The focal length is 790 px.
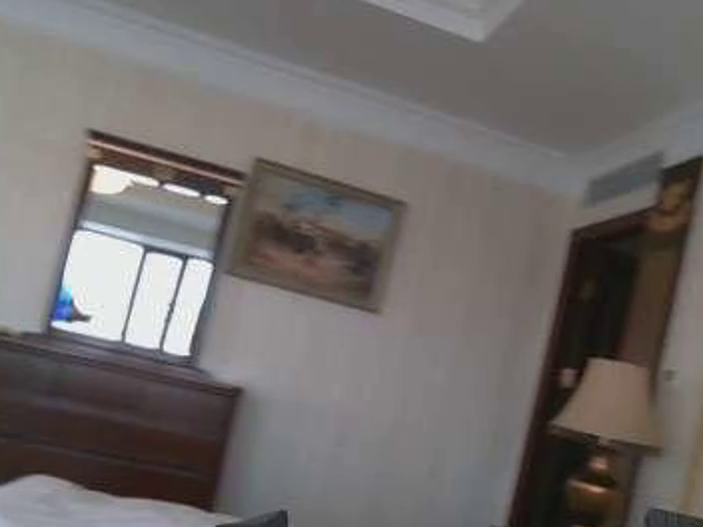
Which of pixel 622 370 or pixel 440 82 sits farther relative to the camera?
pixel 440 82

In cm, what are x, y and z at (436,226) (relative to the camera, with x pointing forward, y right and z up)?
(420.1, 45.1, 19.2)

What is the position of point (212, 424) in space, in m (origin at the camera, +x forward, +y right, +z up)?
(3.486, -0.610, -0.711)

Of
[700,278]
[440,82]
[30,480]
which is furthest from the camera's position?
[440,82]

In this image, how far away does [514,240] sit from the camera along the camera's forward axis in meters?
4.270

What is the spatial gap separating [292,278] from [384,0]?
1.441m

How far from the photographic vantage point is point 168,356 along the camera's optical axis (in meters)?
3.880

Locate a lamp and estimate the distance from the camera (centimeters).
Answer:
[610, 406], 277.2 centimeters

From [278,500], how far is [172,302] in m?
1.103

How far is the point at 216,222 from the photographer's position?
3985 millimetres

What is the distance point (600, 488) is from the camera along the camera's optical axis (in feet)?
9.204

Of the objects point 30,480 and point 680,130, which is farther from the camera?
point 680,130

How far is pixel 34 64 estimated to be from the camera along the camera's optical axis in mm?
3909

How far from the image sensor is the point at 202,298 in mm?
3939

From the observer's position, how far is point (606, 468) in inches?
112.24

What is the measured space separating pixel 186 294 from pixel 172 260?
0.176m

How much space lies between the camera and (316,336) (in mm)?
4035

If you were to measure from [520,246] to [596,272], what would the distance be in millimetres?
435
